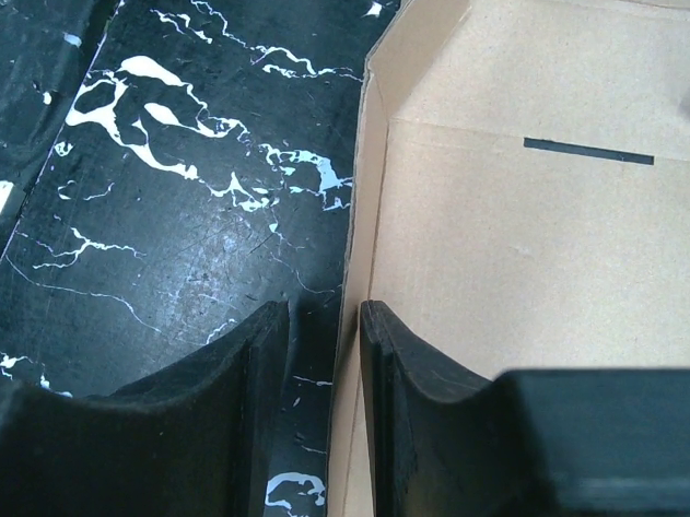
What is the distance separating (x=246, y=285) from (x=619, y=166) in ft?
0.554

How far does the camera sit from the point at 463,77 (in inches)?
7.22

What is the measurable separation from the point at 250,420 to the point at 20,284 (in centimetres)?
14.1

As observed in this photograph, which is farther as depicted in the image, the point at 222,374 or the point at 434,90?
the point at 434,90

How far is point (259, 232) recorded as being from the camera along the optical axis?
0.587 ft

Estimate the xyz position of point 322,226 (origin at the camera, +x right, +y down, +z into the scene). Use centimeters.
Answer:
(-1.0, -1.3, 18.0)

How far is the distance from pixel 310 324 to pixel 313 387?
2.7cm

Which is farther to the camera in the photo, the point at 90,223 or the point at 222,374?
the point at 90,223

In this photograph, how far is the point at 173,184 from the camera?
0.177m

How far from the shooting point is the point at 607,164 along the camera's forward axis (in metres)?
0.186

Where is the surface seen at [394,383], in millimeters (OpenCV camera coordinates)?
(10, 25, 85)

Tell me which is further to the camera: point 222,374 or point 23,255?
point 23,255

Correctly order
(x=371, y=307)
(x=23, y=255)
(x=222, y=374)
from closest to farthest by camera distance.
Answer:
(x=222, y=374)
(x=371, y=307)
(x=23, y=255)

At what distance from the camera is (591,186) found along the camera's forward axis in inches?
7.31

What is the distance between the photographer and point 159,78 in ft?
0.582

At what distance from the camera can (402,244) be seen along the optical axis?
18.1 centimetres

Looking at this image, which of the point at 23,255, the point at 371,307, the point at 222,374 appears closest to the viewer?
the point at 222,374

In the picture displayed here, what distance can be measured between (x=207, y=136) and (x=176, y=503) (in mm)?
150

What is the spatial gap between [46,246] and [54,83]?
0.068 metres

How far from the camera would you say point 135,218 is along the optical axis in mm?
176

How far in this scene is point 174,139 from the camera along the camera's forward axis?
17.8 cm

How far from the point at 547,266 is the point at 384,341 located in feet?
0.370

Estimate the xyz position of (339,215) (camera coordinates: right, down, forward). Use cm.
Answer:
(-0.2, -1.8, 18.1)
